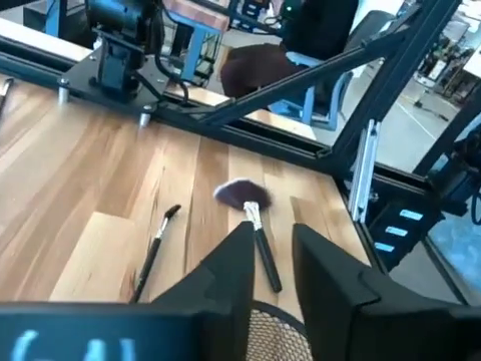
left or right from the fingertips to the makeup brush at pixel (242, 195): left
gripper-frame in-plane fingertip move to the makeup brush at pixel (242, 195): 2.0 cm to the left, 9.0 cm down
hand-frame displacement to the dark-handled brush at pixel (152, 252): 9.6 cm to the left, 9.9 cm down, 15.2 cm forward
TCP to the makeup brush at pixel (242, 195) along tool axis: 26.7 cm
